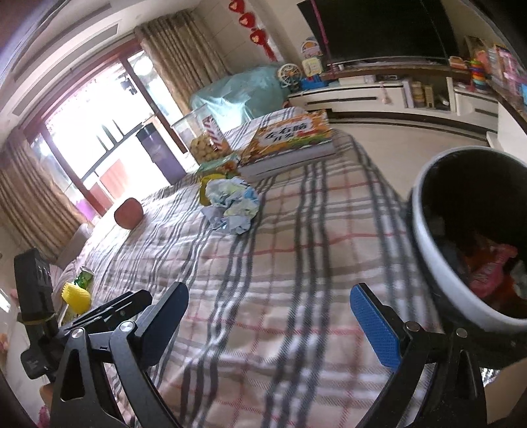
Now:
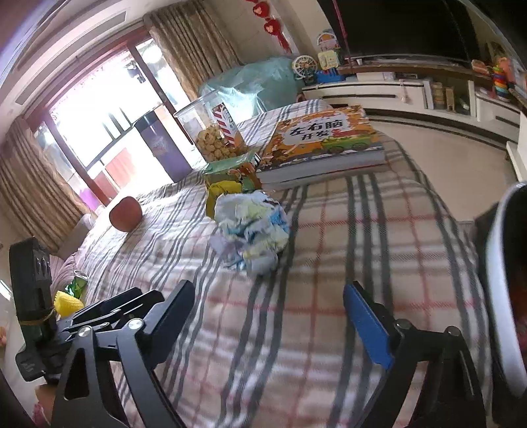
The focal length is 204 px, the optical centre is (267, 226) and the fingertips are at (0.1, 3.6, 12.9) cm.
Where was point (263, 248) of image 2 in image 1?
[238, 211]
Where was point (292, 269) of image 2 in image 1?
[259, 227]
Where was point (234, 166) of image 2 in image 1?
[221, 164]
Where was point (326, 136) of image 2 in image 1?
[292, 137]
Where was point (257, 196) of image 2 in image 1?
[235, 180]
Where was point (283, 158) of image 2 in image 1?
[258, 156]
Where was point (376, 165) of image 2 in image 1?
[328, 155]
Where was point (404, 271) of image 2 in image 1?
[336, 217]
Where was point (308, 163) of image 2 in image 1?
[275, 158]
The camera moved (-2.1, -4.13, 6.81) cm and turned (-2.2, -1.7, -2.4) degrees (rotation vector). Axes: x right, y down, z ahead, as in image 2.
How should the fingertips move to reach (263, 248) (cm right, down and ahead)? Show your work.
Same point in image 1: (238, 211)
Lens distortion: small
Without the rotation = (238, 211) rotated by (2.2, 1.7, 2.4) degrees = (245, 202)
Parallax in y = 202 − 248 = -46 px
Pixels from centre = 202 − 226 = -24 px
Depth = (focal length × move down − pixels from centre × move ahead) / parallax = (204 × (-4.13) − (-24) × 6.81) / (-46) = (-842.52 − (-163.44)) / (-46) = -679.08 / (-46) = 14.8 cm
Right of the camera = (x − centre x) × depth / focal length = (263 − 267) × 14.8 / 204 = -0.3 cm
Down from the camera = (y − centre y) × depth / focal length = (248 − 226) × 14.8 / 204 = 1.6 cm
From the fingertips = (right, down, depth) − fingertips = (-0.3, 1.6, 14.8) − (0.1, 3.6, 12.9) = (-0.4, -2.0, 1.9) cm
If I closed now, would that point be between the fingertips? no
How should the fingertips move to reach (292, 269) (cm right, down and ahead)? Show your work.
Same point in image 1: (259, 227)
Lens distortion: small
Without the rotation = (259, 227) rotated by (2.2, 1.7, 2.4) degrees = (265, 219)
Parallax in y = 219 − 269 = -50 px
Pixels from centre = 219 − 226 = -7 px
Depth = (focal length × move down − pixels from centre × move ahead) / parallax = (204 × (-4.13) − (-7) × 6.81) / (-50) = (-842.52 − (-47.67)) / (-50) = -794.85 / (-50) = 15.9 cm
Right of the camera = (x − centre x) × depth / focal length = (292 − 267) × 15.9 / 204 = 1.9 cm
Down from the camera = (y − centre y) × depth / focal length = (269 − 226) × 15.9 / 204 = 3.4 cm
From the fingertips = (right, down, depth) − fingertips = (1.9, 3.4, 15.9) − (0.1, 3.6, 12.9) = (1.8, -0.2, 3.0) cm
If I closed now, would that point be between the fingertips? no
